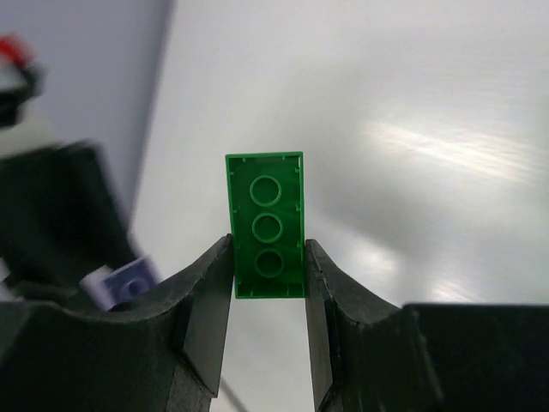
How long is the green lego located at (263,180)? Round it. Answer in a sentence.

End to end, the green lego located at (263,180) spans about 6 cm.

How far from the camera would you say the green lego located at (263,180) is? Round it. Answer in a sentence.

From where the picture was taken, the green lego located at (263,180) is about 15 cm away.

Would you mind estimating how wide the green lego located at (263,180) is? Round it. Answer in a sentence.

The width across the green lego located at (263,180) works out to 3 cm.

